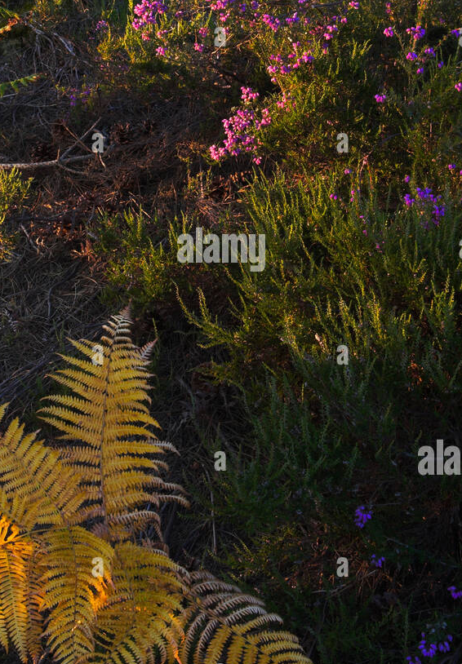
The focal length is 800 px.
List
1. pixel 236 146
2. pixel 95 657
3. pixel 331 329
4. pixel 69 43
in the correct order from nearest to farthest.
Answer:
1. pixel 95 657
2. pixel 331 329
3. pixel 236 146
4. pixel 69 43

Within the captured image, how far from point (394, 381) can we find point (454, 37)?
1.88 meters

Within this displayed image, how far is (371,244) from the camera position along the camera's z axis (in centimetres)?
269

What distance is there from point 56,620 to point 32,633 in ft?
0.45

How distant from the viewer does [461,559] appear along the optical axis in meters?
2.30

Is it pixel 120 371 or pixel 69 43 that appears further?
pixel 69 43

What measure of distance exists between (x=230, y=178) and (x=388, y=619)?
1926mm

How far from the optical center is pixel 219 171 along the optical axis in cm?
356

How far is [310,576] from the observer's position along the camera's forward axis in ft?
7.67

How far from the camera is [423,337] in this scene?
258 centimetres

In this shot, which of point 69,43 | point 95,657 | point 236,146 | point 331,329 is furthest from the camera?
point 69,43

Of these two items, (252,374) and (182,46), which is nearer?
(252,374)

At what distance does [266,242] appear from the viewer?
113 inches

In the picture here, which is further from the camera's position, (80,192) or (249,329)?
(80,192)

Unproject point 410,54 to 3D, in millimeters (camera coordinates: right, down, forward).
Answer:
(699, -1080, 3063)

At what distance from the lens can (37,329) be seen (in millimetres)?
3305

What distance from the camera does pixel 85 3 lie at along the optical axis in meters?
4.60

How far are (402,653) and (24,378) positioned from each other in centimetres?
172

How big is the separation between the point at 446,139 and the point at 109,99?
1.78m

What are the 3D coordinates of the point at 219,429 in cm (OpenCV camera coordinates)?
(-4, 33, 277)

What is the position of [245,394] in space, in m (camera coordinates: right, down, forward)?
(0.04, 0.19, 2.48)

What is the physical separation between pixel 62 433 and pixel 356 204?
1325 mm

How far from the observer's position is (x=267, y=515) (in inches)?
86.1
